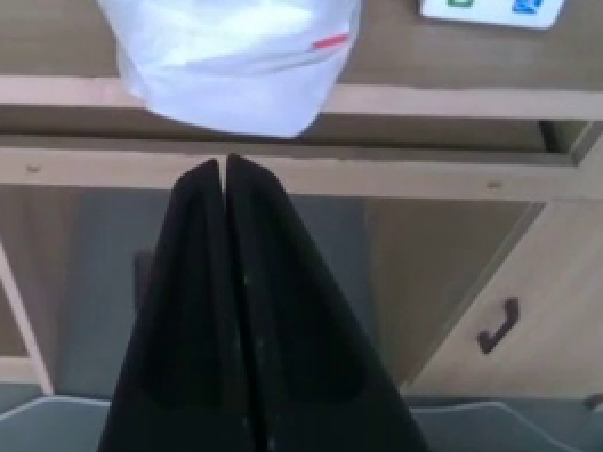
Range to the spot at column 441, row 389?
~110.5 centimetres
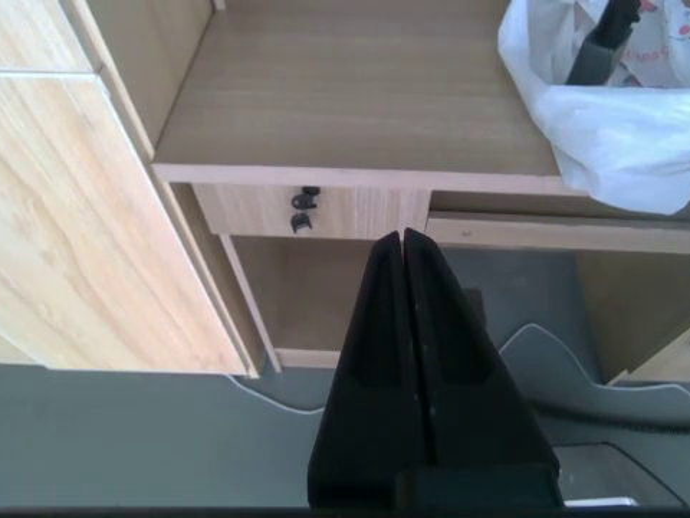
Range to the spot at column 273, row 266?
~101.3 centimetres
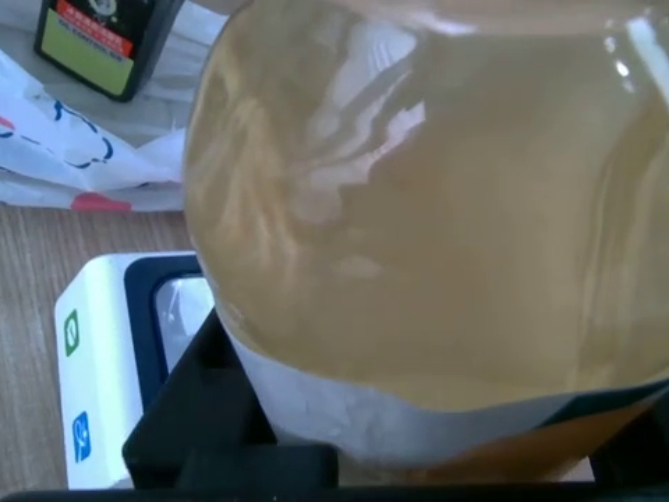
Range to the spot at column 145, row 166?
~21.9 centimetres
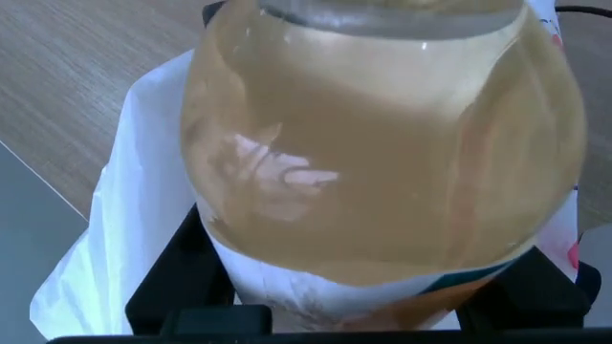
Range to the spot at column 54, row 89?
~26.1 centimetres
